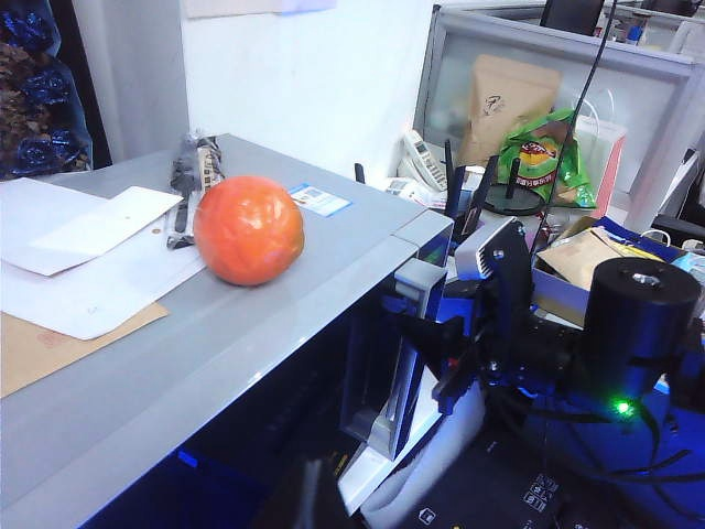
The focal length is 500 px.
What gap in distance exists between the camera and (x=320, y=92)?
2.870 ft

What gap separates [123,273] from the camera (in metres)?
0.362

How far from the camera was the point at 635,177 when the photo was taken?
3.473 ft

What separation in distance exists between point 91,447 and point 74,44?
1.827 feet

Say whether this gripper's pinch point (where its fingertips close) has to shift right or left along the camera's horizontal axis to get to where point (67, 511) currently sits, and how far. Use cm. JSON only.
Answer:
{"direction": "left", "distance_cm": 12.1}

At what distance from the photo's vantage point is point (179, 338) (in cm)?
31.7

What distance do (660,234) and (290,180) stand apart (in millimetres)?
890

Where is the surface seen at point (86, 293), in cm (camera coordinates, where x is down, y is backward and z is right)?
(1.9, -33.9, -18.6)

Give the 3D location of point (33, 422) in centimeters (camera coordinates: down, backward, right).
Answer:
(8.0, -25.5, -16.7)

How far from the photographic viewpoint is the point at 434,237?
0.470m

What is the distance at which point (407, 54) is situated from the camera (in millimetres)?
1037

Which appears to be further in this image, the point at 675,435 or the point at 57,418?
the point at 675,435

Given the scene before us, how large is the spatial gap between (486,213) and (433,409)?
1.456 feet

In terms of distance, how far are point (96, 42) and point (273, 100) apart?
0.263 m

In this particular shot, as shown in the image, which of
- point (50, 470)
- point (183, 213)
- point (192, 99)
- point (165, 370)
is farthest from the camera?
point (192, 99)

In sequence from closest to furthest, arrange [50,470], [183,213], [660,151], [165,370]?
[50,470] → [165,370] → [183,213] → [660,151]

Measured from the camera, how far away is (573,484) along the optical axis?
832 millimetres

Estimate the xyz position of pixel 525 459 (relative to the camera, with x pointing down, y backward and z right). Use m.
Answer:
(0.333, -0.865, 0.282)

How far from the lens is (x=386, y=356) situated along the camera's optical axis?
471mm

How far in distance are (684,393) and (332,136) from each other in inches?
29.91

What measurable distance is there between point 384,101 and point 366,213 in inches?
24.62

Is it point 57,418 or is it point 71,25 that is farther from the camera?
point 71,25

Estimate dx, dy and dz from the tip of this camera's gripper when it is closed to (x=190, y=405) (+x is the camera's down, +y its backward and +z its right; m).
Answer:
(0.039, -0.181, -0.086)

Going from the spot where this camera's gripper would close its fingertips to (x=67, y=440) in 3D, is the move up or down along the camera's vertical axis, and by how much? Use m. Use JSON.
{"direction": "down", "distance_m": 0.049}

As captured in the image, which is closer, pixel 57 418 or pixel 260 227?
pixel 57 418

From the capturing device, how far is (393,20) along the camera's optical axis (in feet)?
3.139

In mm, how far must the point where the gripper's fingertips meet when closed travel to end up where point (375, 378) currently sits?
404
